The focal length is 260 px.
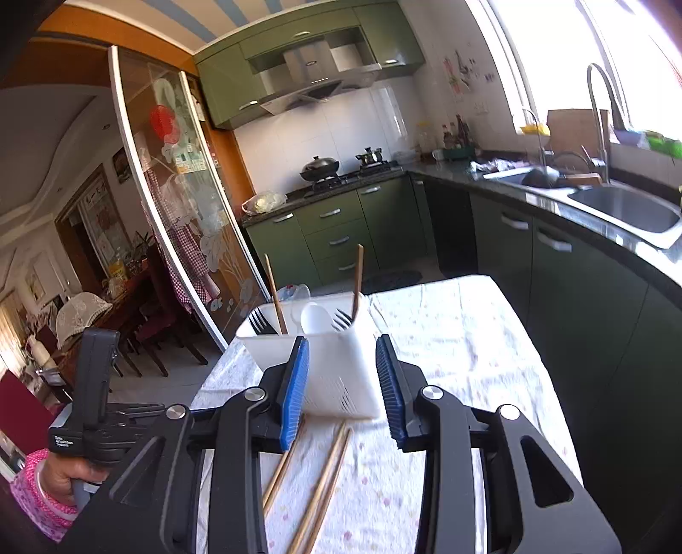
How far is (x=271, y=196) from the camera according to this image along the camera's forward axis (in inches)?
74.14

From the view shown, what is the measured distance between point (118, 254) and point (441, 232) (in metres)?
3.673

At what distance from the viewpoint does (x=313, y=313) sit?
292mm

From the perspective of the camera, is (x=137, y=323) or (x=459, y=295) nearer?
(x=459, y=295)

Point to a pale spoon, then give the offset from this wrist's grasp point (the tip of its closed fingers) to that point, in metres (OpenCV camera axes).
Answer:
(316, 318), offset (-0.026, 0.004, 0.163)

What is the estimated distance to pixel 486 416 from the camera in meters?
0.067

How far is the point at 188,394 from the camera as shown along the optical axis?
59.24 inches

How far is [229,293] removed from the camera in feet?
4.940

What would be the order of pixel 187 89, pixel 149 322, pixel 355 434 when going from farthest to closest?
pixel 149 322, pixel 187 89, pixel 355 434

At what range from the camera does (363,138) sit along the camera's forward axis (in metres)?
2.088

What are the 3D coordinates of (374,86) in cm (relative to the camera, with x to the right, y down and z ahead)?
(31.5, -174.9, 186.4)

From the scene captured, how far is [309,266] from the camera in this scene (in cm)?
204.2

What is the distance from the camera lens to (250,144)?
6.815ft

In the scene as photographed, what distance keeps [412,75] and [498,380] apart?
8.452 feet

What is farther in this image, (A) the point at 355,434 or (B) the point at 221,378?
(B) the point at 221,378

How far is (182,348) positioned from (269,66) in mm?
2703

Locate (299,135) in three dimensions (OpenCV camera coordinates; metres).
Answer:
(-0.346, -1.298, 2.061)

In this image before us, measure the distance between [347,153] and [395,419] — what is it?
2.388 metres
